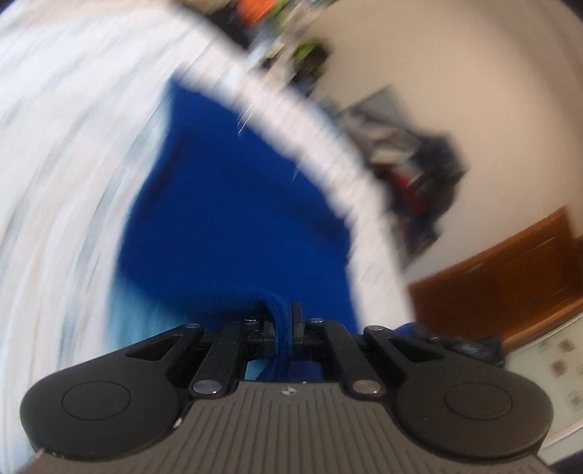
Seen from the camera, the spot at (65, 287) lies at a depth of 14.8 cm.
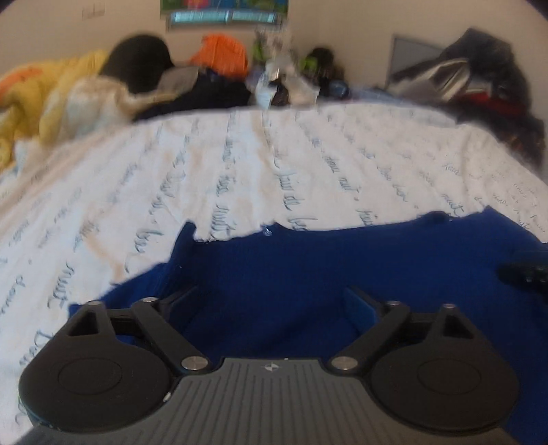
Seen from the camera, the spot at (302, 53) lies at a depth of 227.1 cm.
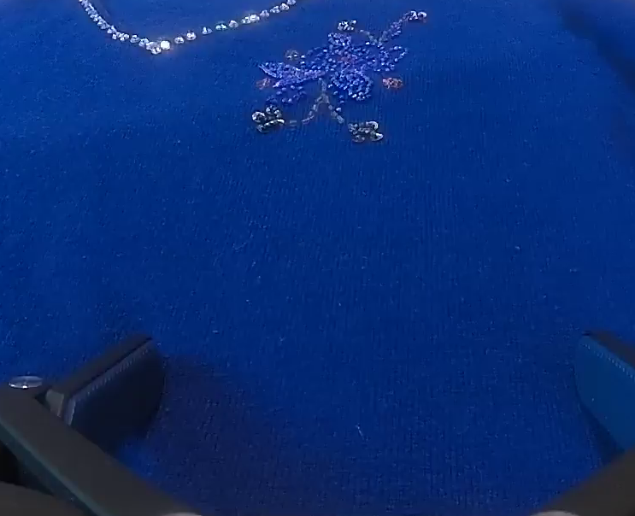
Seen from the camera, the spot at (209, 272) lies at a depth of 18.1 cm.
